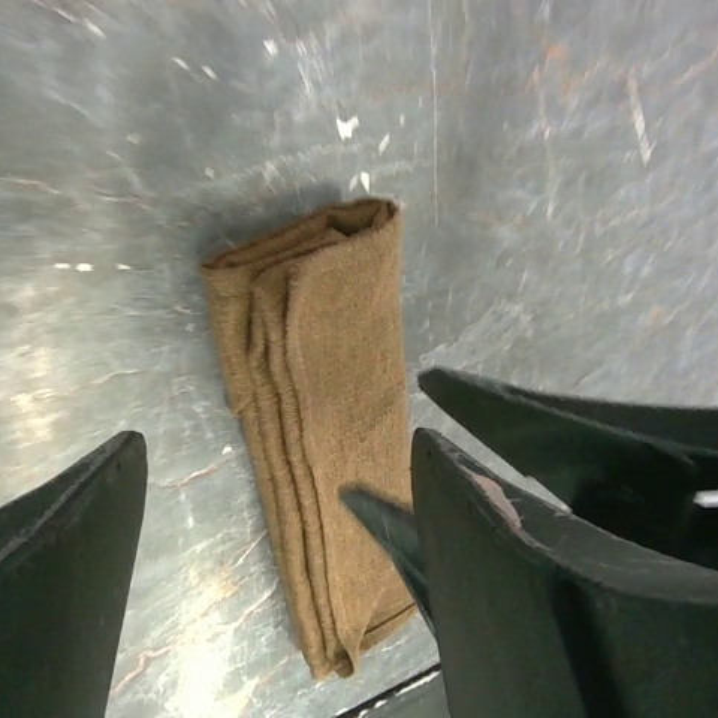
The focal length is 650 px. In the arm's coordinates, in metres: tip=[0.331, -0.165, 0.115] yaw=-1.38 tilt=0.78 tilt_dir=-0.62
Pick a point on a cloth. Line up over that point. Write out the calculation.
Cloth: at (302, 284)
Going straight down, the gripper lands at: (106, 328)
Gap right in the picture ≈ 0.060 m
Gap up in the picture ≈ 0.014 m
Picture right, in the arm's axes = (cos(yaw), sin(yaw)) = (cos(-1.38), sin(-1.38)) = (0.190, -0.982)
Picture up, in the arm's axes = (-sin(yaw), cos(yaw)) = (0.982, 0.190)
Move = gap right * picture right + gap up * picture up = 0.060 * (0.190, -0.982) + 0.014 * (0.982, 0.190) = (0.025, -0.056) m
Goal = tip + move = (0.331, -0.165) + (0.025, -0.056) = (0.356, -0.221) m
Distance to move = sqrt(0.025^2 + (-0.056)^2) = 0.061 m
Already lined up (within 0.02 m)? 0.061 >= 0.02, so no
